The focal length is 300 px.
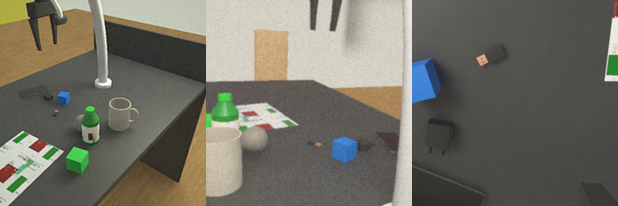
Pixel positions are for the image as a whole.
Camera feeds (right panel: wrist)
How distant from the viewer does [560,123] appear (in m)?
0.440

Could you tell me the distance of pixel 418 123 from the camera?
1.396ft

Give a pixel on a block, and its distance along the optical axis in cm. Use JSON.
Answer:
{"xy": [416, 81], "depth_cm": 36.2}

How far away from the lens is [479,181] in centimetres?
46.3

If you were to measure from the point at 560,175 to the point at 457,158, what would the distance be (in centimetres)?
16.1

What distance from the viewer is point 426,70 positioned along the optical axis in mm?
361

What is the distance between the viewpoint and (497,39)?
15.52 inches

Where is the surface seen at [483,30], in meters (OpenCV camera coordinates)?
(-0.041, -0.095, 0.389)

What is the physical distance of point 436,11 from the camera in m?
0.378

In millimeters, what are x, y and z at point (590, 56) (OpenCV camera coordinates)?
(103, -64, 410)

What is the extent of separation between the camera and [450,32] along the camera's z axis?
38.7 cm

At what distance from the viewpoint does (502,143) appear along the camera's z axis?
1.457 ft
